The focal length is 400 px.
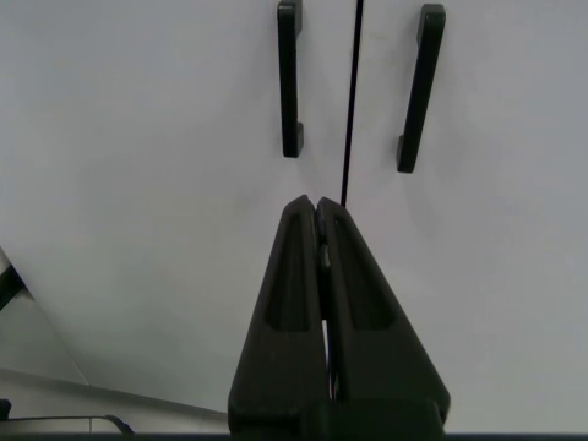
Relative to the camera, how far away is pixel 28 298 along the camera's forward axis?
0.495 metres

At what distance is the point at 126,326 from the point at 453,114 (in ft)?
1.428

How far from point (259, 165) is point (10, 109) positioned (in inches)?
7.74

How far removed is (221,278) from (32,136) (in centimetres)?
19.9

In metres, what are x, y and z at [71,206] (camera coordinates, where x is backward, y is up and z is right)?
(-0.358, 0.013, -0.203)

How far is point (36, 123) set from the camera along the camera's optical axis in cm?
30.1

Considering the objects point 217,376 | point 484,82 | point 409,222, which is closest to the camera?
point 484,82

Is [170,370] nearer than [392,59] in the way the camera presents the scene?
No

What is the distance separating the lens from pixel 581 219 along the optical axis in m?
0.264

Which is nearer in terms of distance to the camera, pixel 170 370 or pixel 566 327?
pixel 566 327

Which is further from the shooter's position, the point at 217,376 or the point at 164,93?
the point at 217,376

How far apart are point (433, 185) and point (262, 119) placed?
0.399 feet

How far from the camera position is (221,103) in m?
0.259

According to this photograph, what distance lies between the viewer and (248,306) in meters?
0.407

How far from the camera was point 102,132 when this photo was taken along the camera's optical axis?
29.4 centimetres

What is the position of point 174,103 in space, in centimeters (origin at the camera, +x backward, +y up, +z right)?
(-26.5, 7.9, -8.0)

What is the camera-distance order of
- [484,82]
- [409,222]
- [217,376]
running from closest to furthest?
1. [484,82]
2. [409,222]
3. [217,376]

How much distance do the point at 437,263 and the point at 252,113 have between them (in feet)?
0.595

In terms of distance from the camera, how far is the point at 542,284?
1.005 feet

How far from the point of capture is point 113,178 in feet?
1.058

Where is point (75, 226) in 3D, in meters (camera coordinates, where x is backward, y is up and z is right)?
(-0.376, -0.005, -0.209)

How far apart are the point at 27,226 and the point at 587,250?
1.595 ft

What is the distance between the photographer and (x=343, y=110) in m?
0.248
